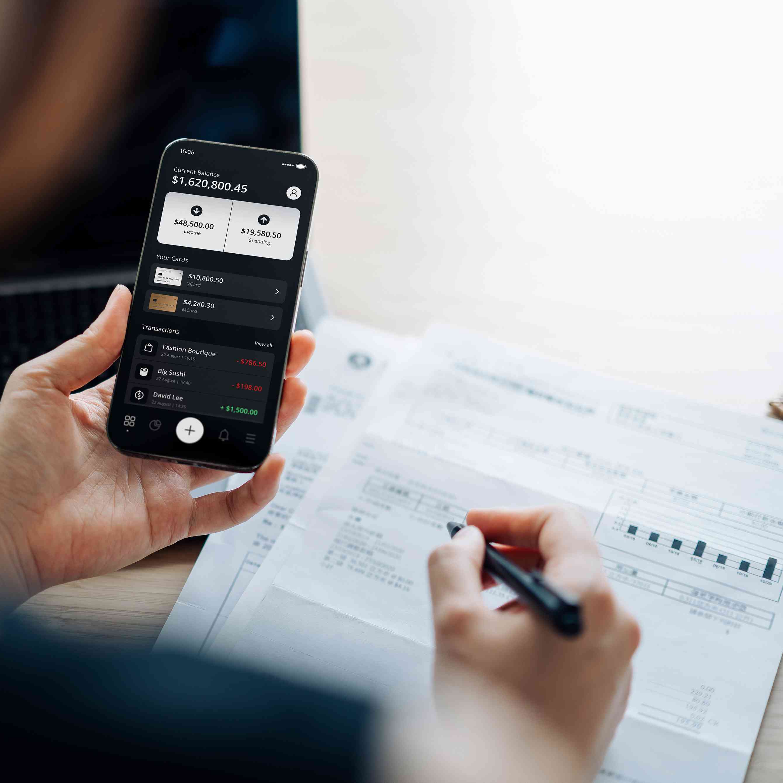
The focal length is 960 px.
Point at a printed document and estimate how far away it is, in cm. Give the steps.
Pixel: (304, 461)
Edge pixels: (177, 649), (374, 330)
Size in the image = sqrt((374 - 177)^2 + (649 - 330)^2) = 375 px
True size ≈ 19.9 cm
Distance from the camera = focal length * true size / size in the image = 960 * 19.9 / 375 = 50.9 cm
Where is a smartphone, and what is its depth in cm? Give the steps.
Pixel: (213, 305)
Edge pixels: (183, 460), (246, 148)
Size in the image = sqrt((246 - 183)^2 + (460 - 148)^2) = 318 px
True size ≈ 15.5 cm
Distance from the camera = focal length * true size / size in the image = 960 * 15.5 / 318 = 46.8 cm
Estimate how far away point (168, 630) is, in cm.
44.3
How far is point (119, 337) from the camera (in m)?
0.462
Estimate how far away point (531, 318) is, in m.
0.568
